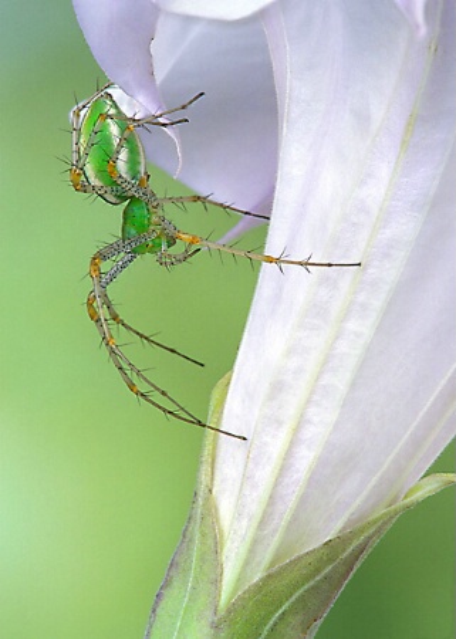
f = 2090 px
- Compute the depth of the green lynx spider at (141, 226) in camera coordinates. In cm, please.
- 22.7 cm
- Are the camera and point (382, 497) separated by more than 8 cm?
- yes
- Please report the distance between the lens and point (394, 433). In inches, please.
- 7.2 in
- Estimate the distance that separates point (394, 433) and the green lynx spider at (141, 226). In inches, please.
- 2.1 in
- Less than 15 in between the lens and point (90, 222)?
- yes
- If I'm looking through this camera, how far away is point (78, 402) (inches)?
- 11.1 in
